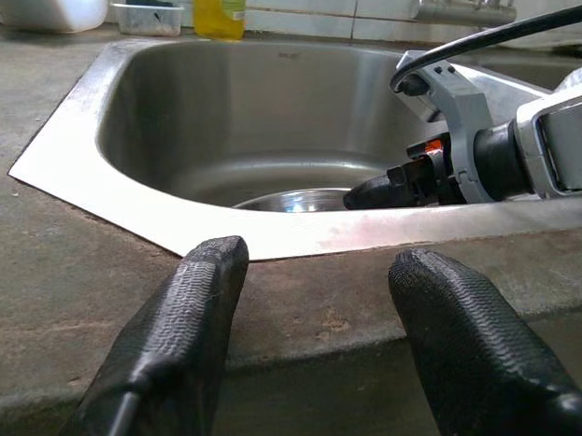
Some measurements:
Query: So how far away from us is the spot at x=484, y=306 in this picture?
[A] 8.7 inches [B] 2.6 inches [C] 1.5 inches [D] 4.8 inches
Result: B
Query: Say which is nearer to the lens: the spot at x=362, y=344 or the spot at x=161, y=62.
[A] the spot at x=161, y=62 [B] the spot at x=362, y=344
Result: B
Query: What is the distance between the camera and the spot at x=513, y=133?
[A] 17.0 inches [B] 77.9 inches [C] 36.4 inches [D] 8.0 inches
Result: D
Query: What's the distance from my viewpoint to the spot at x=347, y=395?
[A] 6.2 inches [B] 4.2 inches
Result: B
